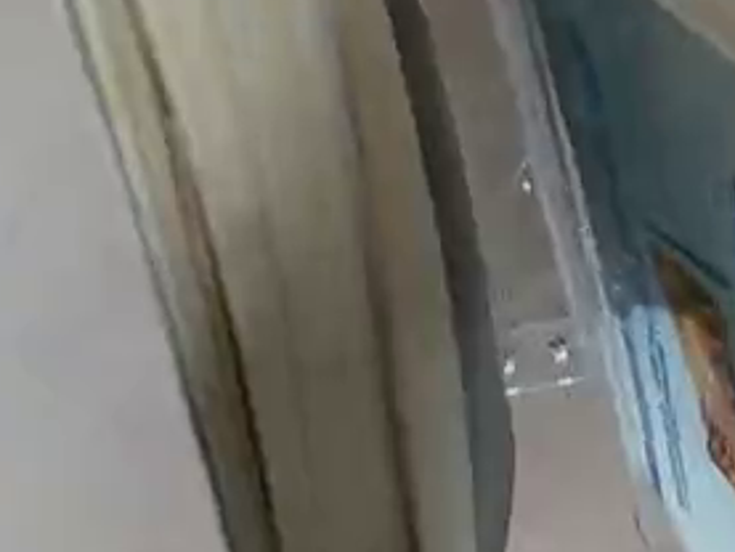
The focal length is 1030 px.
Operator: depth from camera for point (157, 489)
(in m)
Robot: 0.447 m
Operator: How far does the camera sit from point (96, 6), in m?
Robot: 0.078 m
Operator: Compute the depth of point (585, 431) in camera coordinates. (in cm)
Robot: 40.5 cm
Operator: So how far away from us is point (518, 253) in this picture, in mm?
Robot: 360 mm
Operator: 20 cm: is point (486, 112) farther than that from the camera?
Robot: yes
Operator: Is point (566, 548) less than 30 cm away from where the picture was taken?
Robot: no
